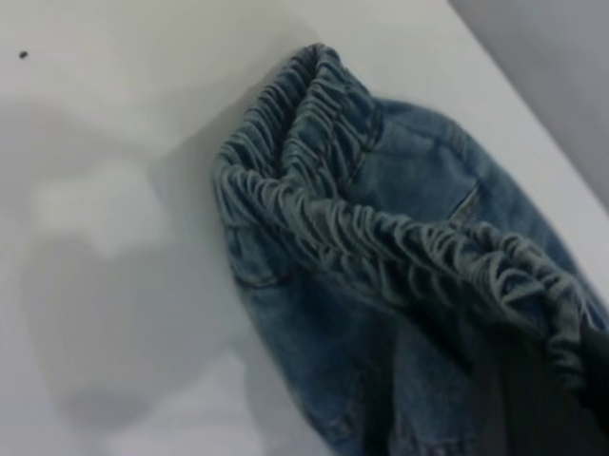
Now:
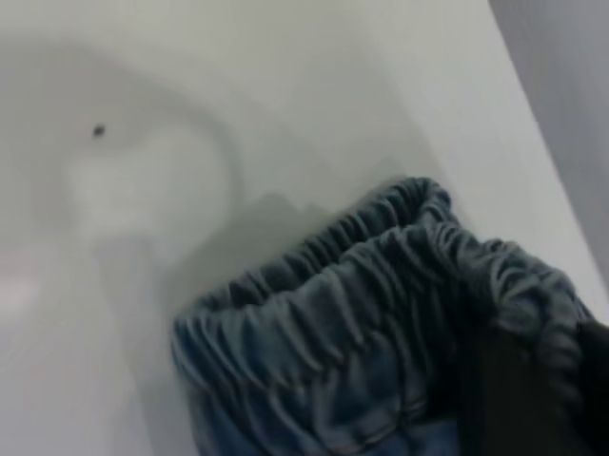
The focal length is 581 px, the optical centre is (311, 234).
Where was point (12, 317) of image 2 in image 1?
[12, 237]
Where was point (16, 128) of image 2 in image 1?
out of view
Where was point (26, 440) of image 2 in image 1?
[48, 311]
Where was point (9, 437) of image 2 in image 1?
[37, 311]
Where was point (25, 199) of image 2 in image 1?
out of view
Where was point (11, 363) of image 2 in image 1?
[22, 265]
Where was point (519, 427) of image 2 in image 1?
on the gripper
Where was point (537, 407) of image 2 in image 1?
on the gripper
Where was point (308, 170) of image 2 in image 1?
[197, 84]
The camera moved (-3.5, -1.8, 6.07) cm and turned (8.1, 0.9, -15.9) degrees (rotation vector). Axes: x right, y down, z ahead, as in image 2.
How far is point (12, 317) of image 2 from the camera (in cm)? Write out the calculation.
In image 1: (12, 237)
Lens distortion: small
Without the rotation = (12, 237) rotated by (-8.1, -0.9, 15.9) degrees = (0, 234)
Disparity in y = 234 - 317 = -83 px
Pixels from centre = 234 - 234 = 0 px
Depth = (focal length * move down - pixels from centre * move ahead) / disparity = (581 * (-1.8) - 0 * 6.07) / (-83) = (-1045.8 - 0) / (-83) = -1045.8 / (-83) = 12.6 cm
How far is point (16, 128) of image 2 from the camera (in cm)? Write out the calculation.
In image 1: out of view, so can't triangulate
Estimated depth ~ 13.3 cm
